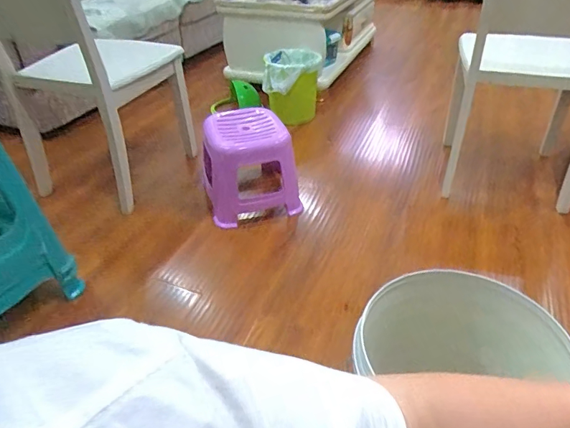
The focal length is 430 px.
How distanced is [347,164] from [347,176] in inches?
2.26

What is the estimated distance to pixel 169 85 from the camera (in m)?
1.540

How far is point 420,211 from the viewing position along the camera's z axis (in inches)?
54.94

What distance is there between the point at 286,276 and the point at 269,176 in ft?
1.045

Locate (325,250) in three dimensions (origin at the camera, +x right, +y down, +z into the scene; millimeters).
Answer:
(118, 105, 1261)

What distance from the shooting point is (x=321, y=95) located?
7.677 ft

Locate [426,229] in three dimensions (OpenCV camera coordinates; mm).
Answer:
(431, 47, 1318)

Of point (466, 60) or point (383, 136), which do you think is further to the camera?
point (383, 136)

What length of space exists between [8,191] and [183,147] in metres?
0.557

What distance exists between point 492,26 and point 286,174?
0.744 m

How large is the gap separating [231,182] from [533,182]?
1.045 m

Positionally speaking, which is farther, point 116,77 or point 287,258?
point 116,77

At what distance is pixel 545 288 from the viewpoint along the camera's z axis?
1155 millimetres

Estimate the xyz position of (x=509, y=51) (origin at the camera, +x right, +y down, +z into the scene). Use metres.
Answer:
(0.672, -0.487, 1.298)

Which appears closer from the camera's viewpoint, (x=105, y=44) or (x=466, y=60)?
(x=466, y=60)

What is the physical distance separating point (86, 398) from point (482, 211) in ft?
4.532

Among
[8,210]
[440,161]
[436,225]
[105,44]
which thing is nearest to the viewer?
[8,210]

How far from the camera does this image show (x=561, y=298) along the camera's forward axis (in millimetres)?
1139

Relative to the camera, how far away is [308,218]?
1390mm

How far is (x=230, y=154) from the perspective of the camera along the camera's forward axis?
1.300m

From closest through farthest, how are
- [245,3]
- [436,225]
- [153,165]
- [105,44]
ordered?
[436,225] → [153,165] → [105,44] → [245,3]

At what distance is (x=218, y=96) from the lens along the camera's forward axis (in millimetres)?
2426

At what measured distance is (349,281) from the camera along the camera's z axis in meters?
1.173
